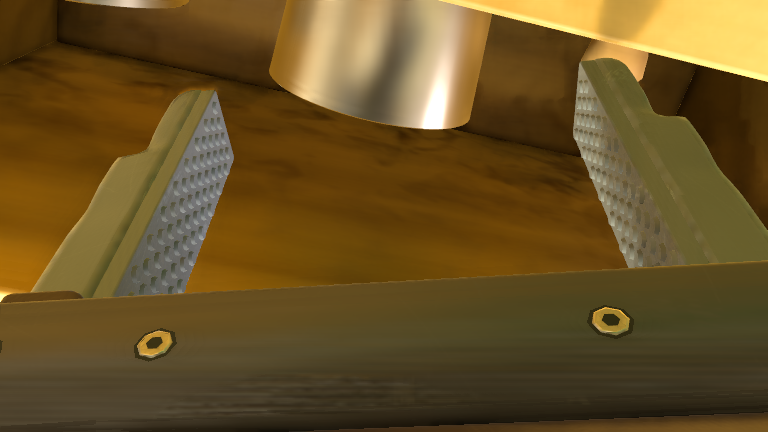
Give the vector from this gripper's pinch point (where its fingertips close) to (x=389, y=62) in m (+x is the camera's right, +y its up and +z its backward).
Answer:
(-0.002, 0.021, -0.038)

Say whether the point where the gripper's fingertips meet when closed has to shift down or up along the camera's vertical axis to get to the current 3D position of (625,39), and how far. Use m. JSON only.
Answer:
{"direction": "up", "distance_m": 0.020}

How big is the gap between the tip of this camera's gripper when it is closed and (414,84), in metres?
0.045

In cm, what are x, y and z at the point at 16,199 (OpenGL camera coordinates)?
(-13.5, 0.6, -24.3)

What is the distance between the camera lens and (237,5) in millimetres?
421

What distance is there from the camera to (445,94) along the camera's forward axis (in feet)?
0.691

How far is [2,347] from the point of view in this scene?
0.076 meters

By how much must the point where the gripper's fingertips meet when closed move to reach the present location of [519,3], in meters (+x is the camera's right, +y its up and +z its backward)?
(0.031, 0.028, -0.004)

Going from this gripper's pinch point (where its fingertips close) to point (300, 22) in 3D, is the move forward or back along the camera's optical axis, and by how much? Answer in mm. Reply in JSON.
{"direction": "forward", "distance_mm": 45}

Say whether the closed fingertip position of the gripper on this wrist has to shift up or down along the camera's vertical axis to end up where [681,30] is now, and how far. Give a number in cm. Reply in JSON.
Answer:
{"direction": "up", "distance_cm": 2.2}

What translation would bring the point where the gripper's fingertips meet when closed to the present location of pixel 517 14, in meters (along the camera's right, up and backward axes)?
(0.031, 0.025, -0.005)

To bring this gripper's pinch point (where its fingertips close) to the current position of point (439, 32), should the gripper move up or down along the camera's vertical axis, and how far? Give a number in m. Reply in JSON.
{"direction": "up", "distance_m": 0.030}

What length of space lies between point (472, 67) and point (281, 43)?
0.063 meters

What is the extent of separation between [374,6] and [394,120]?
0.035 meters

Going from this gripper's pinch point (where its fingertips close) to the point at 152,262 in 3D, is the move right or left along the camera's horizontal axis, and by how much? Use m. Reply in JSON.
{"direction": "left", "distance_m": 0.044}

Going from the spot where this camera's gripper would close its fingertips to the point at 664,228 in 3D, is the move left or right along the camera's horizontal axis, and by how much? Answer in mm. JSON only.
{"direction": "right", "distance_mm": 41}

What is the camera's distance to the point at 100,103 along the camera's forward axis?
349 mm

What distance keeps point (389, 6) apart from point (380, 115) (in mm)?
32

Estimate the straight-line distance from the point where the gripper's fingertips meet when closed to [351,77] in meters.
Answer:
0.045

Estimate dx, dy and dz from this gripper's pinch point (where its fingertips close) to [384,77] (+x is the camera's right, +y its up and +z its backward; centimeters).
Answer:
(-0.3, 1.7, -3.9)
